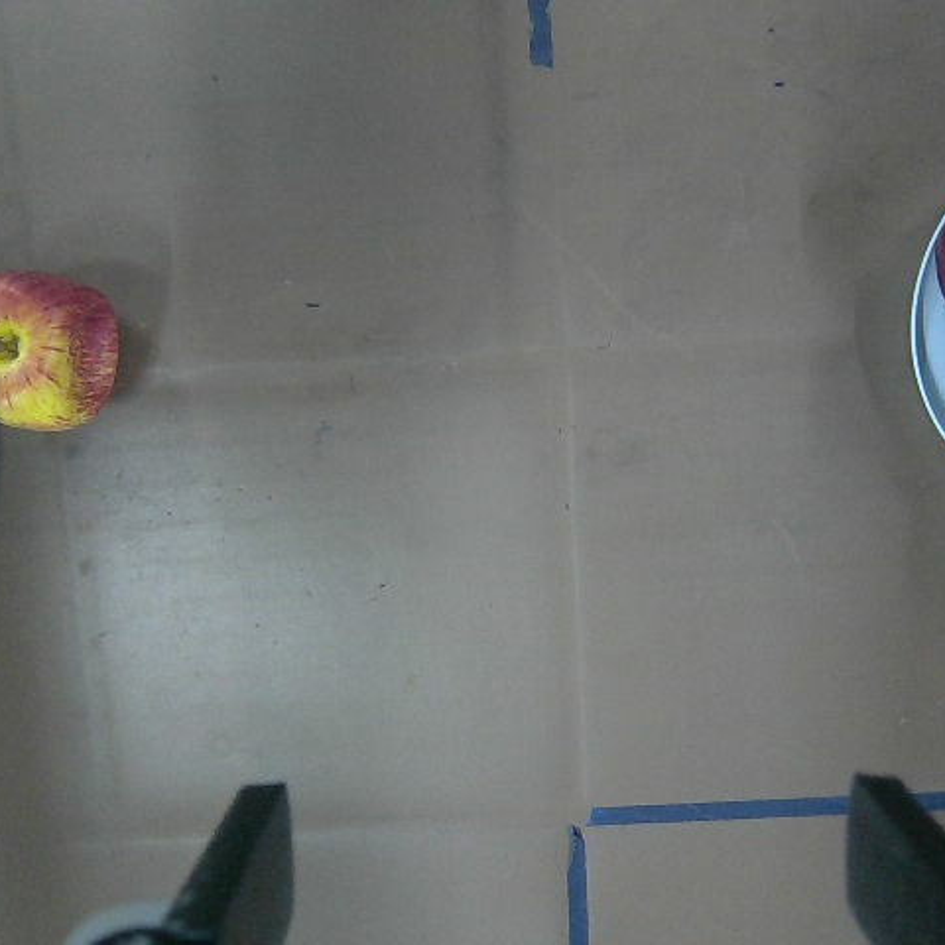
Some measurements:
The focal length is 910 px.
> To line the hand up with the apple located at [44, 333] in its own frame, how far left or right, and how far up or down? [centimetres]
Left: 20.2 centimetres; up: 9.4 centimetres
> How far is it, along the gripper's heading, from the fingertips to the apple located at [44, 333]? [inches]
9.0 inches
